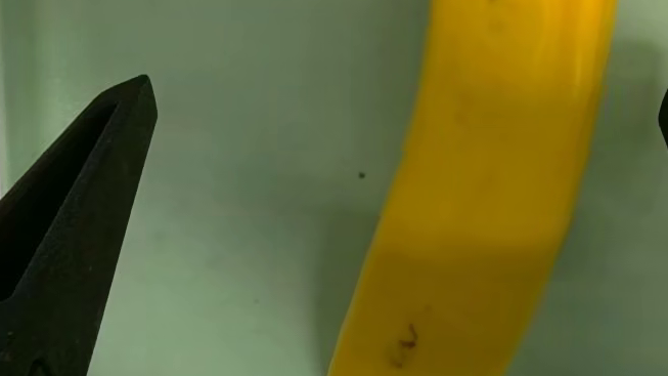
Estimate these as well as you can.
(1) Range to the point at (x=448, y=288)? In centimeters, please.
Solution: 11.9 cm.
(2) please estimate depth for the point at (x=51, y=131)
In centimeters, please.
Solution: 17.2 cm.
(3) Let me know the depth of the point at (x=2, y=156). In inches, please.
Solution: 7.1 in.
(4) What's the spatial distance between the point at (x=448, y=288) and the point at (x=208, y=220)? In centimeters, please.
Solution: 7.2 cm.
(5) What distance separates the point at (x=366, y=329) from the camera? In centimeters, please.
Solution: 12.8 cm.
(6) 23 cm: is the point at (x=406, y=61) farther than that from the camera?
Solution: No.
